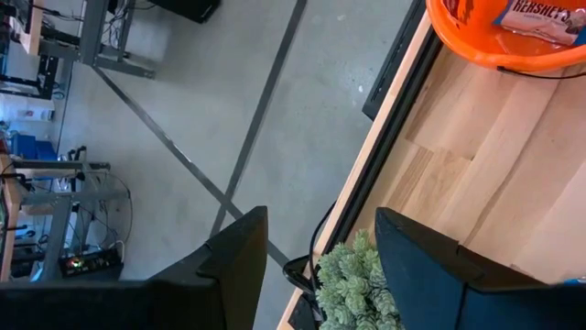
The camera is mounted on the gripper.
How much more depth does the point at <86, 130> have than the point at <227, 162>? 5.3 feet
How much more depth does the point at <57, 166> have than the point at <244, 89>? 3.0 feet
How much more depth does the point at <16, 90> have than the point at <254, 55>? 6.4 feet
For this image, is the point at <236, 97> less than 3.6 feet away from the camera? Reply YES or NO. NO
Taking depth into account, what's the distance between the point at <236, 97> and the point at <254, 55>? 0.9 feet
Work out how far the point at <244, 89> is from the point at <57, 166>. 7.1 feet
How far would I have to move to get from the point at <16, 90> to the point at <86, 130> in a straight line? 3.8 feet
